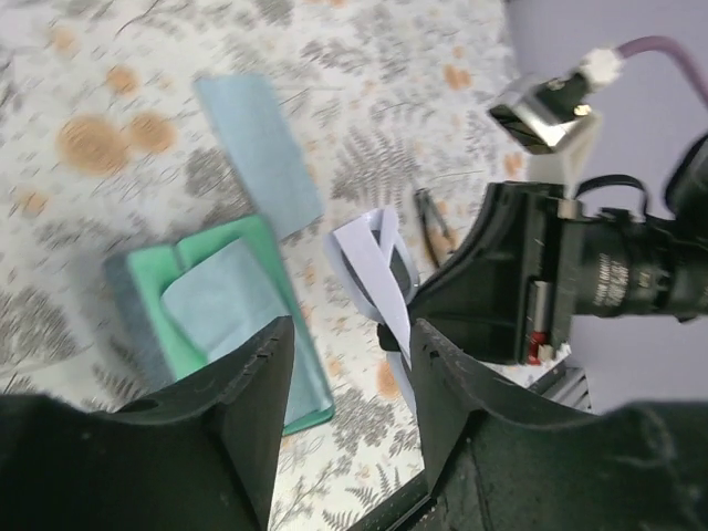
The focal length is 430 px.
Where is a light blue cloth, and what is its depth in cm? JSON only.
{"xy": [241, 107], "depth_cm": 35.9}
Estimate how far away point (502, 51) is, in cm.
75.3
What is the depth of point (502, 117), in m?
0.251
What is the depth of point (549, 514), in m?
0.051
